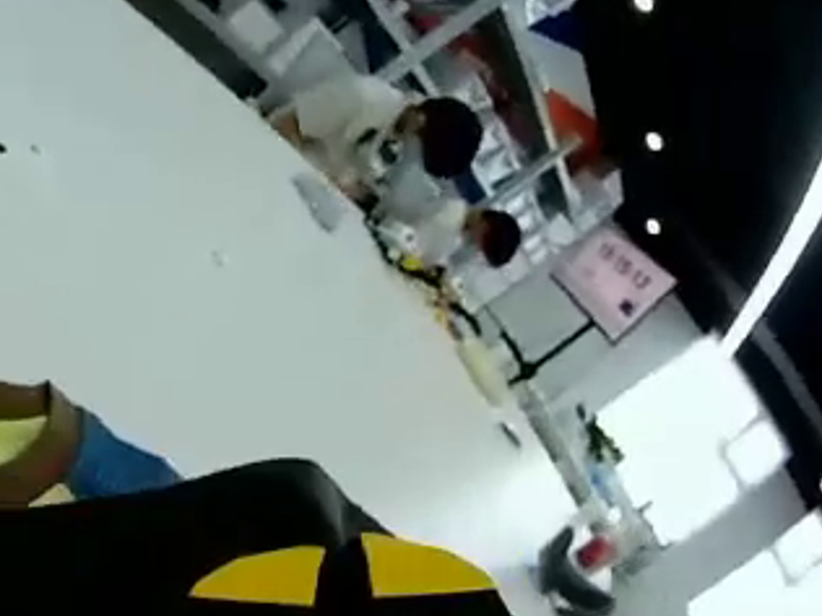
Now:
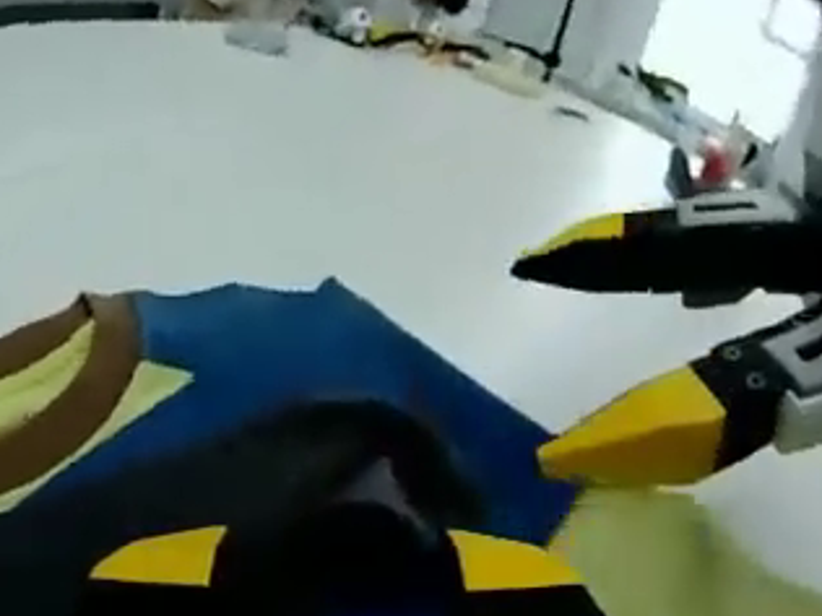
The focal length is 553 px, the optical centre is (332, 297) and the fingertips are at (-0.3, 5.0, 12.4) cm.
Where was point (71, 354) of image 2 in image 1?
[16, 435]
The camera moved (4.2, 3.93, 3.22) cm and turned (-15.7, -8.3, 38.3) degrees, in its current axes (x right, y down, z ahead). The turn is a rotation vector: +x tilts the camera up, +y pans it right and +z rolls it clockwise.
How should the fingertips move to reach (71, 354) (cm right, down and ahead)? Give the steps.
In image 1: (16, 435)
Lens distortion: large, but it has little effect on this depth
With the camera's turn undone = (16, 435) rotated by (15.7, 8.3, -38.3) degrees = (213, 409)
Shift in x = 213 − 71 = 142 px
Pixels from centre = 213 − 332 = -119 px
Depth = (focal length × move right − pixels from centre × move ahead) / shift = (553 × 4.2 − (-119) × 3.22) / 142 = (2322.6 − (-383.18)) / 142 = 2705.78 / 142 = 19.1 cm
Right of the camera ≈ -9.8 cm
Down from the camera ≈ 2.2 cm
Offset = (right, down, depth) − fingertips = (-9.8, 2.2, 19.1) − (-0.3, 5.0, 12.4) = (-9.5, -2.8, 6.7) cm
Between the fingers? no
